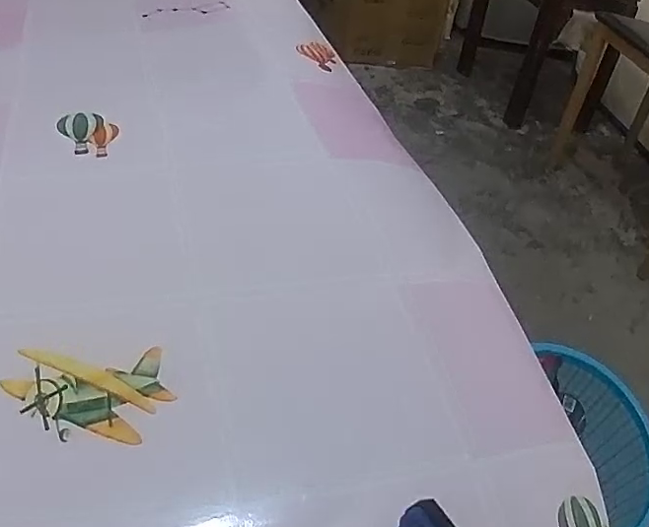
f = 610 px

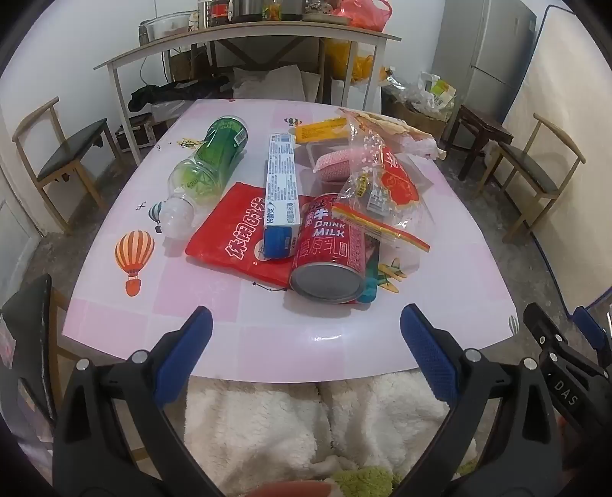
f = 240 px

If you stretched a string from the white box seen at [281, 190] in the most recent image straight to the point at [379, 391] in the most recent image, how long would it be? 0.22 m or so.
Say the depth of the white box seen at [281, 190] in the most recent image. It's about 0.24 m away.
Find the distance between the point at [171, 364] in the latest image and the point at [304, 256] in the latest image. It's about 0.13 m.
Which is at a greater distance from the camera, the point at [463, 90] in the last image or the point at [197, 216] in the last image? The point at [463, 90] in the last image is the more distant one.
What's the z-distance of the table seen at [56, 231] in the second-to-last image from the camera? Estimated at 0.29 m.
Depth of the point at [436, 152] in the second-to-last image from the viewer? Looks like 1.31 m.
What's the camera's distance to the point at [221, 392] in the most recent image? The point at [221, 392] in the most recent image sits about 0.17 m away.
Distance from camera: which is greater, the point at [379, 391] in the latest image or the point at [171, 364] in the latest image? My answer is the point at [379, 391] in the latest image.
